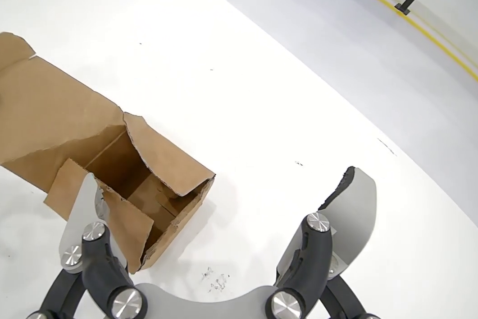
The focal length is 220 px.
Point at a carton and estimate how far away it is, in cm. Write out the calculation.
Pixel: (46, 127)
Edge pixels: (36, 186), (102, 95)
Span in pixels = sqrt((102 - 36)^2 + (186 - 95)^2) = 112 px
Actual span ≈ 7.0 cm
Distance = focal length * actual span / span in pixels = 220 * 7.0 / 112 = 13.8 cm
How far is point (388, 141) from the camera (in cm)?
29.9
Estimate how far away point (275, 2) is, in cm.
148.6
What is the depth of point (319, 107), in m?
0.307
